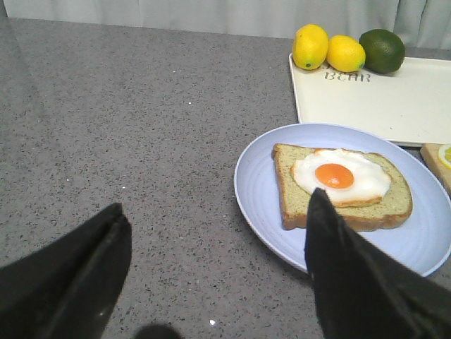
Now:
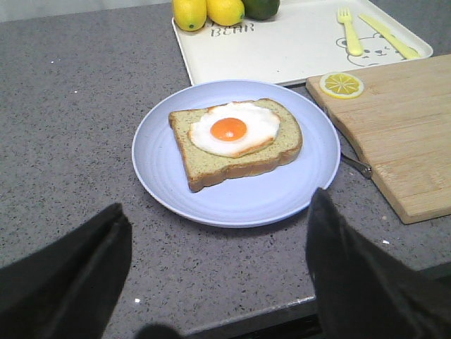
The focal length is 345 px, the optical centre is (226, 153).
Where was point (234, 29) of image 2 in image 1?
[349, 76]
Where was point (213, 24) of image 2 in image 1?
[328, 67]
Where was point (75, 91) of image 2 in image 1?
[189, 102]
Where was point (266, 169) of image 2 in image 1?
[366, 227]
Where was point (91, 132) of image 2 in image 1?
[197, 143]
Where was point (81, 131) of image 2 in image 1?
[188, 140]
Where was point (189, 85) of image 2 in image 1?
[297, 121]
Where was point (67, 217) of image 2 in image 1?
[162, 218]
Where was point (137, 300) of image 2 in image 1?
[211, 322]
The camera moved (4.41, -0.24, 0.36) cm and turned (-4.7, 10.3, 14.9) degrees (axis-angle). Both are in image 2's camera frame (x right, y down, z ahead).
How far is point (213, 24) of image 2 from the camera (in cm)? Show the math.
Same point in image 1: (328, 67)
Lens distortion: small
Corrected for the turn = (328, 67) rotated by (4.7, -10.3, -14.9) degrees = (237, 24)
Parallax in x = 237 - 213 = 24 px
Pixels from centre = 237 - 226 = 11 px
Depth = (focal length * move right - pixels from centre * move ahead) / parallax = (345 * 4.41 - 11 * 0.36) / 24 = (1521.45 - 3.96) / 24 = 1517.49 / 24 = 63.2 cm
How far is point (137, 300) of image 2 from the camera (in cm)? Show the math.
Same point in image 1: (211, 322)
Lens distortion: small
Corrected for the turn = (211, 322) rotated by (4.7, -10.3, -14.9) degrees = (190, 296)
Parallax in x = 190 - 137 = 53 px
Pixels from centre = 190 - 226 = -36 px
Depth = (focal length * move right - pixels from centre * move ahead) / parallax = (345 * 4.41 - (-36) * 0.36) / 53 = (1521.45 - (-12.96)) / 53 = 1534.41 / 53 = 29.0 cm
